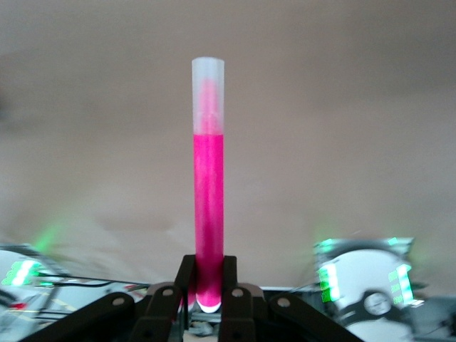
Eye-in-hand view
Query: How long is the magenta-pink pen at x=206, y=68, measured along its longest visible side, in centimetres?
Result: 12.8 cm
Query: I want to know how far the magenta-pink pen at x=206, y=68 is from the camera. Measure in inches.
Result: 4.8 in
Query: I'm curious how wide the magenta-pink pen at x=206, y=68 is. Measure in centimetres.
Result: 1.4 cm
